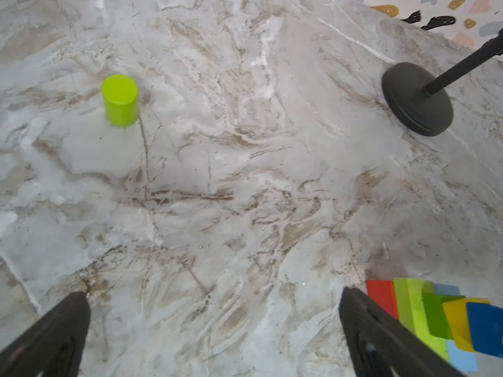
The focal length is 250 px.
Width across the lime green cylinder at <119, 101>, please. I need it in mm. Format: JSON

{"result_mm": 28}

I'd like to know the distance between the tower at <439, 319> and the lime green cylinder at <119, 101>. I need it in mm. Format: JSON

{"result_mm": 305}

